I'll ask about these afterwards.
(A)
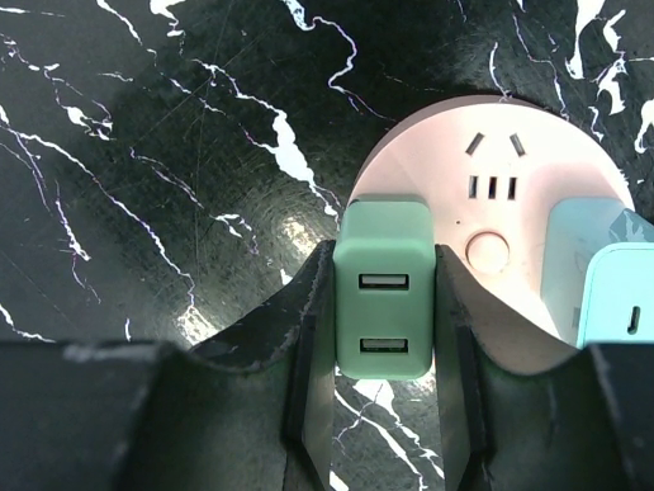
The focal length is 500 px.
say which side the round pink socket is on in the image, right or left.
Right
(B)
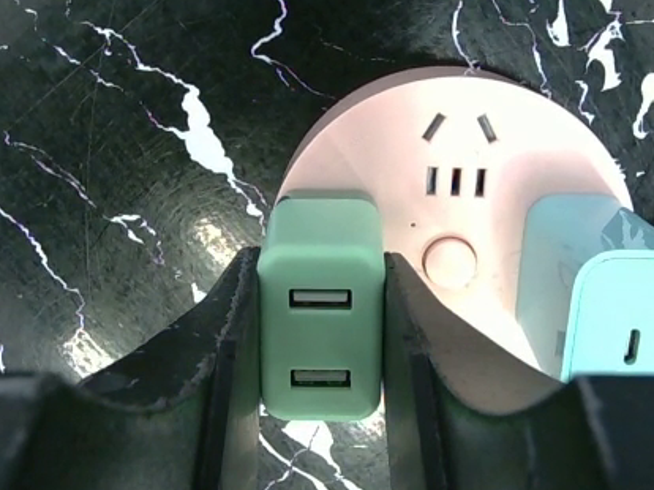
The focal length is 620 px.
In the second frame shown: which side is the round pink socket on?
Right
